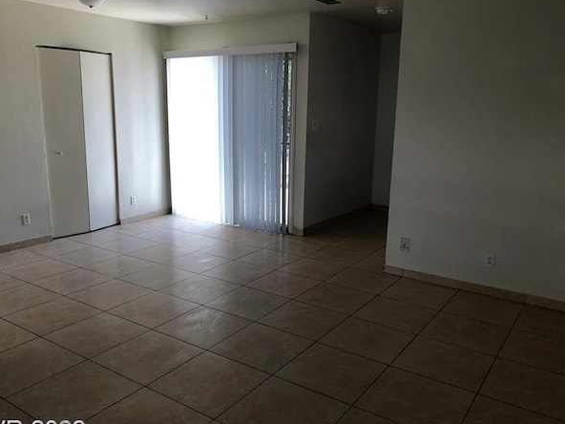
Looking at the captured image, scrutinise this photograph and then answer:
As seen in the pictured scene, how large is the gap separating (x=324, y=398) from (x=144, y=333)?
4.31 ft

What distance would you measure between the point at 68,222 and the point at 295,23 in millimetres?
3280

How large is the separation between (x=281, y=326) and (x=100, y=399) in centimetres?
127

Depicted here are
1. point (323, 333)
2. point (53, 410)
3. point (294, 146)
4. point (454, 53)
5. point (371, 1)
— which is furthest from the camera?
point (294, 146)

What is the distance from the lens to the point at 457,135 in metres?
3.89

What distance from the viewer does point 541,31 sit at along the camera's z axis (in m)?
3.46

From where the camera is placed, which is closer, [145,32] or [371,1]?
[371,1]

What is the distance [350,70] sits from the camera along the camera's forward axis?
6072mm

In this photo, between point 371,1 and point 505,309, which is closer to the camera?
point 505,309

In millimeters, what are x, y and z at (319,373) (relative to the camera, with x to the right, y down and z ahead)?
(207, 912, 2735)

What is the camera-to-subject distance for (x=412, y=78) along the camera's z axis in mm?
4015

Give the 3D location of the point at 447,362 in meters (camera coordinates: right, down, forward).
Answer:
(0.98, 0.89, 2.89)

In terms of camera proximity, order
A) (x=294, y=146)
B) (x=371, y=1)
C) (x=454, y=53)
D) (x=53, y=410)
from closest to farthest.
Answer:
(x=53, y=410) < (x=454, y=53) < (x=371, y=1) < (x=294, y=146)

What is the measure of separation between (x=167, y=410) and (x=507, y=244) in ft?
9.25

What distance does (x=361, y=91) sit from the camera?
6420 mm

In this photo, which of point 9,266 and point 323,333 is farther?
point 9,266

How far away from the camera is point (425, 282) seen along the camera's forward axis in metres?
4.21

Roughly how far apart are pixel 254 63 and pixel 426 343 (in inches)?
143

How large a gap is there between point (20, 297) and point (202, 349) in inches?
66.5

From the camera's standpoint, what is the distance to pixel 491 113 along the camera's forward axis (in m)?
3.72

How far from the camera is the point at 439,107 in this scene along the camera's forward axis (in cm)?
394

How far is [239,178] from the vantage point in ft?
19.1

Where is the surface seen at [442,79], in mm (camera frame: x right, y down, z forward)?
(1266, -1047, 3888)
